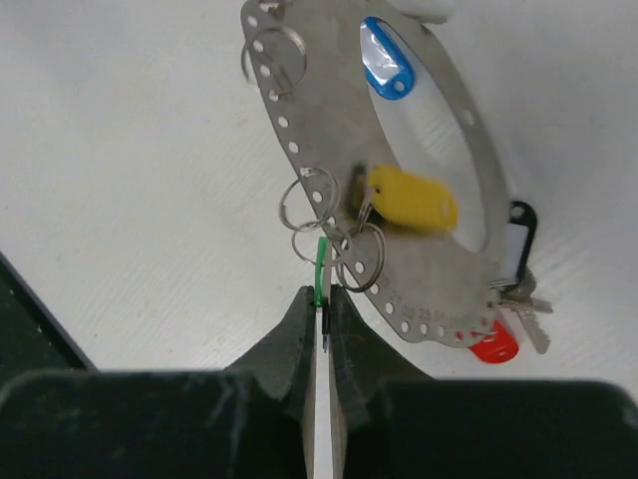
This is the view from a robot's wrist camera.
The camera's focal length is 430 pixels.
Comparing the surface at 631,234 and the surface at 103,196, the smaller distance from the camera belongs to the surface at 631,234.
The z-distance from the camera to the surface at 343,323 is 0.105 metres.
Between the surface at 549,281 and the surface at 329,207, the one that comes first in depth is the surface at 329,207.
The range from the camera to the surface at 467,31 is 0.213 metres.
